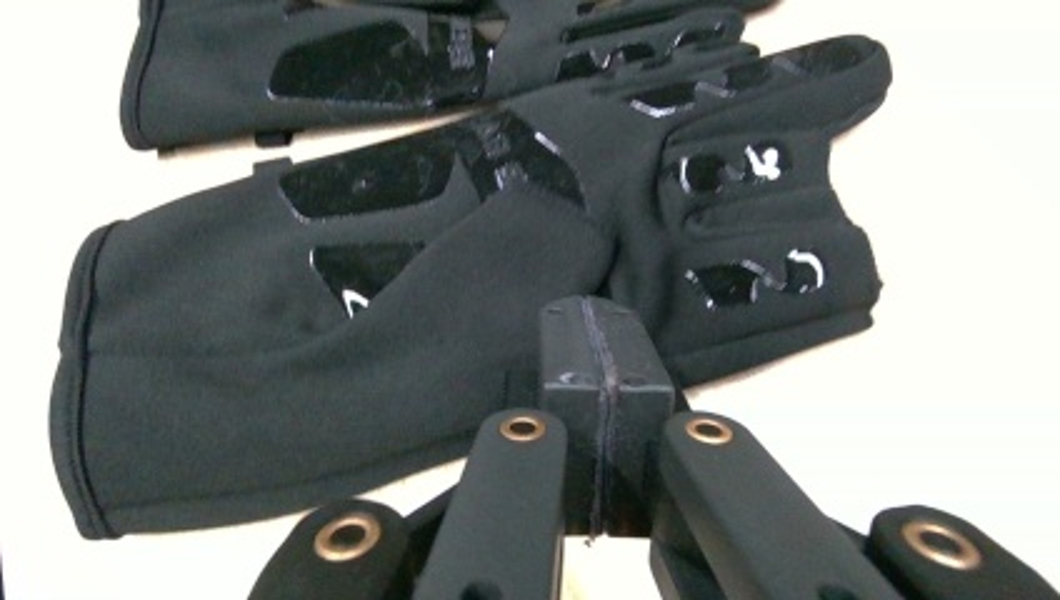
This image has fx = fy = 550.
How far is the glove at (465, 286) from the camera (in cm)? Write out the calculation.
Physical span ~ 19.7 cm
Endpoints: (53, 402), (826, 186)
Span in the image = sqrt((826 - 53)**2 + (402 - 186)**2) = 803 px
Distance = focal length * physical span / span in the image = 550 * 19.7 / 803 = 13.5 cm
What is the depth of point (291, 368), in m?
0.121
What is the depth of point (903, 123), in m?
0.157
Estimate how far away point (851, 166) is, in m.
0.152
